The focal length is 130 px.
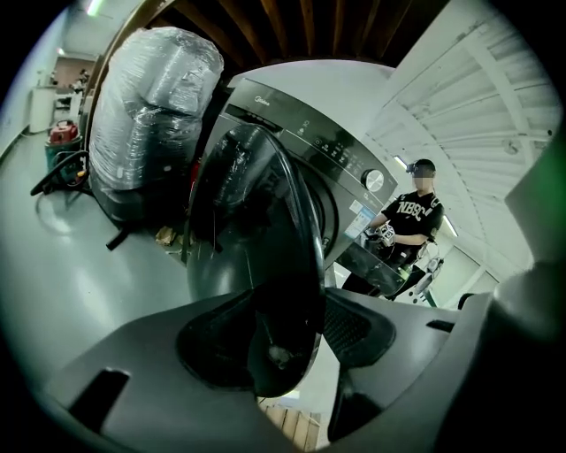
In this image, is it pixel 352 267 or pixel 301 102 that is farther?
pixel 352 267

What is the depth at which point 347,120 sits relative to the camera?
3.924 ft

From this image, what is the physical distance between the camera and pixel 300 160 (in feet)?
1.100

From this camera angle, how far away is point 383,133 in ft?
7.859

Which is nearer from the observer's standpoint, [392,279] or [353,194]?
[353,194]

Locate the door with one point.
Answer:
(252, 222)

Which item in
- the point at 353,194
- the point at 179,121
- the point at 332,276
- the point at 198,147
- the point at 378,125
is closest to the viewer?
the point at 353,194

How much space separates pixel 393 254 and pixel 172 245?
4.801 ft

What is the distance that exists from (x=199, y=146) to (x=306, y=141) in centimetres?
108.3

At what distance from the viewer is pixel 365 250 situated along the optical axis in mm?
597

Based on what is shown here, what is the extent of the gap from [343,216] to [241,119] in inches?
16.22

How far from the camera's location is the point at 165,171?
600 millimetres

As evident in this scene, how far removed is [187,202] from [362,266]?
3.792ft

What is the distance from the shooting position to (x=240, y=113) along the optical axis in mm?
299

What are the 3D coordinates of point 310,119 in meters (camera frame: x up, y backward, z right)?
(0.276, -0.290, 0.070)

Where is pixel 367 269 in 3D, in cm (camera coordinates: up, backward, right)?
(-23.4, -62.4, 44.3)

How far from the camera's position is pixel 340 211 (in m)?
0.387

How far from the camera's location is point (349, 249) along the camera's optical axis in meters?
0.613
